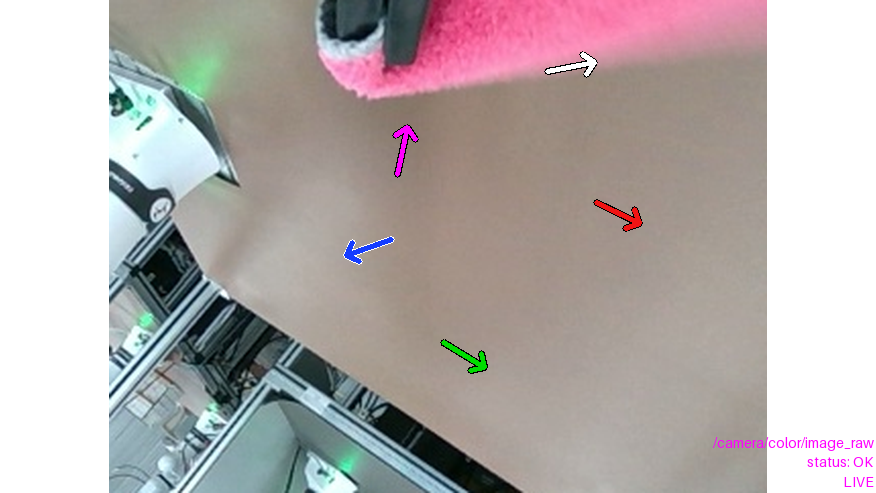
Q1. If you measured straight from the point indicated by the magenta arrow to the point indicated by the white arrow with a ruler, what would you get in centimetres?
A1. The distance is about 24.0 cm.

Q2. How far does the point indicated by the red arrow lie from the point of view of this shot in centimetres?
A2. It's 67.5 cm away.

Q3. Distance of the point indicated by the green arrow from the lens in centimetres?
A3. I'd estimate 114.4 cm.

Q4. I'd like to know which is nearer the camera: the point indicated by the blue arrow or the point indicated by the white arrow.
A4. The point indicated by the white arrow is the nearer one.

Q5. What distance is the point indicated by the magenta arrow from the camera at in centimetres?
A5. About 76.3 cm.

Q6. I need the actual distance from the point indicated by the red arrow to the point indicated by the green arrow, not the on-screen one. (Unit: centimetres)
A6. Somewhere around 51.6 cm.

